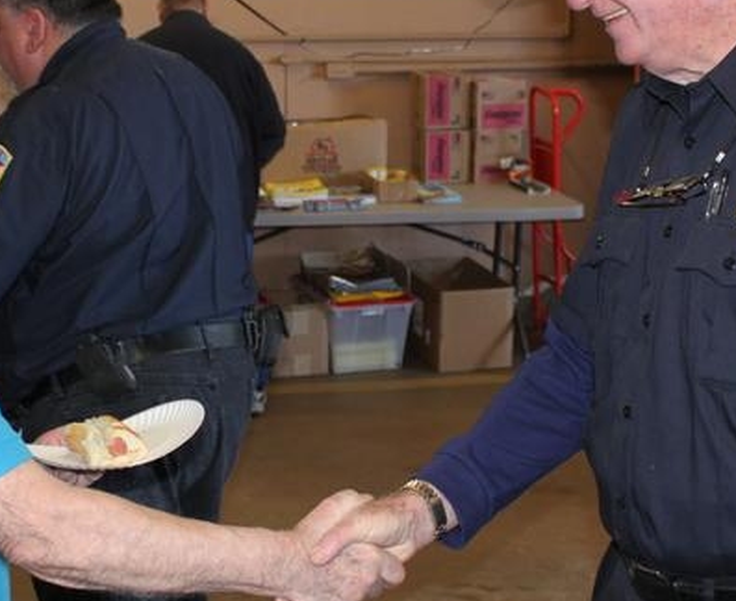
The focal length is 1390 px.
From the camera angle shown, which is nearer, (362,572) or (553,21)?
(362,572)

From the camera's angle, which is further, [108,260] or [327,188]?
[327,188]

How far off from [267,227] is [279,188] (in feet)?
0.74

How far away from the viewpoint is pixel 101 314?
2784 mm

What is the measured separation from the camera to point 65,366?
9.21ft

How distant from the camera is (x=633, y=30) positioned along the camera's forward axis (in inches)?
72.0

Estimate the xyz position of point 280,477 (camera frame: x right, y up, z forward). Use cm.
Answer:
(-33, -66, 531)

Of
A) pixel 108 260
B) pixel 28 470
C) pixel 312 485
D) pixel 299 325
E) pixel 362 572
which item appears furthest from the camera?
pixel 299 325

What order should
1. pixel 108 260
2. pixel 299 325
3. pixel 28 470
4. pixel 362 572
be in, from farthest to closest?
1. pixel 299 325
2. pixel 108 260
3. pixel 362 572
4. pixel 28 470

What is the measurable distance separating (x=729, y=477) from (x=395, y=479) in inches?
145

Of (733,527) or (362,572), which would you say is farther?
(362,572)

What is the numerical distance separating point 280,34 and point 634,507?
5.88m

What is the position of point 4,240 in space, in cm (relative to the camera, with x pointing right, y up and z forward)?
(-71, 12, 269)

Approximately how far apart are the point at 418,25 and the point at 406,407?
2.39m

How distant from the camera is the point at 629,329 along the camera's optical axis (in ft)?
6.05

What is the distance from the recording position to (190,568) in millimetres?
1772

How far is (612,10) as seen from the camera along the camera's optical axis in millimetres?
1831

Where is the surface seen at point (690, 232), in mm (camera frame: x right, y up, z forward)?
(407, 86, 1778)

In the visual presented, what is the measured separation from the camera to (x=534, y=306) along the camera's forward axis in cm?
760

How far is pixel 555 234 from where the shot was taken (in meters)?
7.18

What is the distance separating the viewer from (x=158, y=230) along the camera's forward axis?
9.26ft

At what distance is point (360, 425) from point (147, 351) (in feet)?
10.6

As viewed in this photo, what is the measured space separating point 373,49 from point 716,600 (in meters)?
6.04
